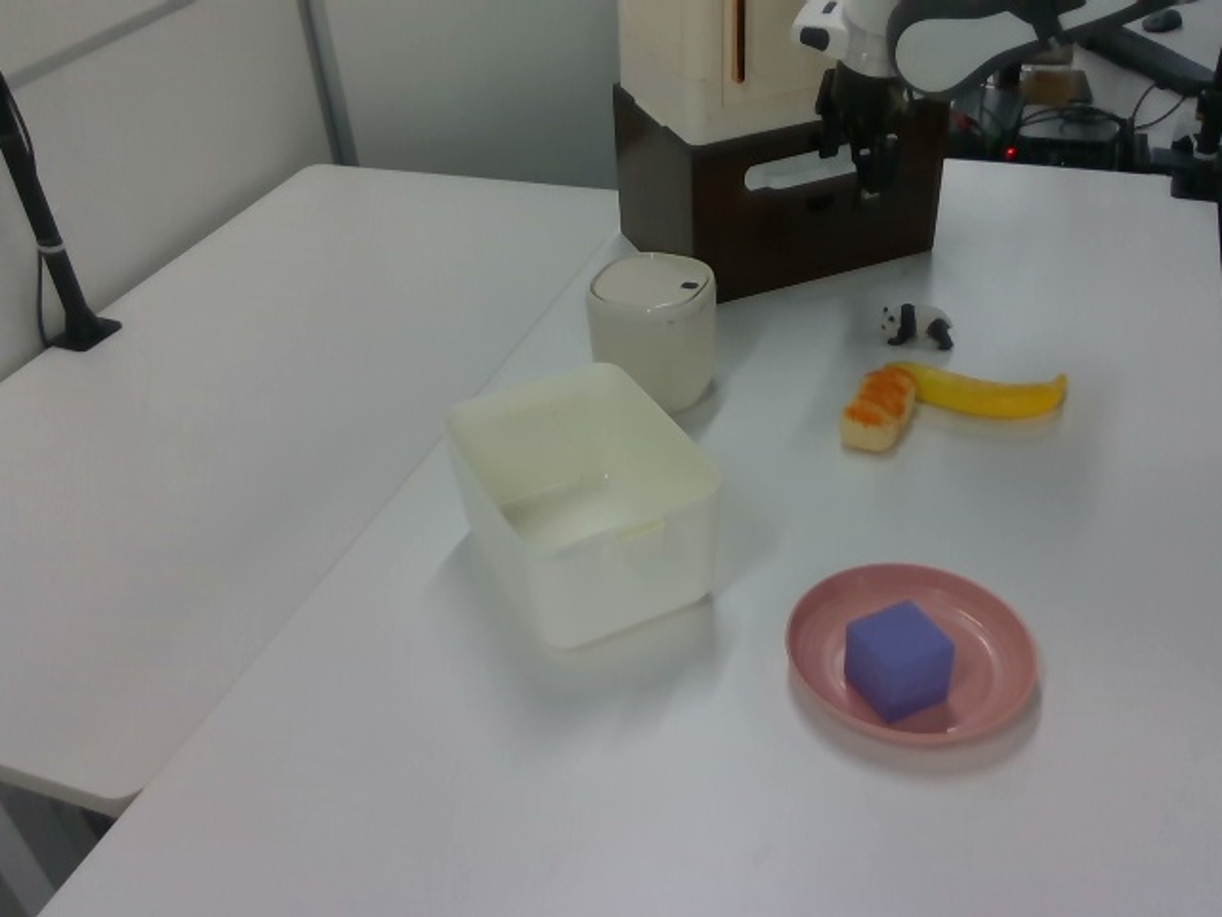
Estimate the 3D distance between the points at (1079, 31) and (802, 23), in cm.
30.5
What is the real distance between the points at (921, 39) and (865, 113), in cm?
20.1
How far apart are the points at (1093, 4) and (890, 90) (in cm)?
27.9
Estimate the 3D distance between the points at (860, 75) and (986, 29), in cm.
21.5
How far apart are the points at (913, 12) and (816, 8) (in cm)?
19.2
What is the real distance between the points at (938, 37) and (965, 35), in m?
0.022
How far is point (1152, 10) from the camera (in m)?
0.921
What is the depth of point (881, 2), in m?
1.107
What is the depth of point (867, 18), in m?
1.125
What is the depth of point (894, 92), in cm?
119.7
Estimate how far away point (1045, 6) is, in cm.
95.1
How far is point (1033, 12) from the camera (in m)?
0.958
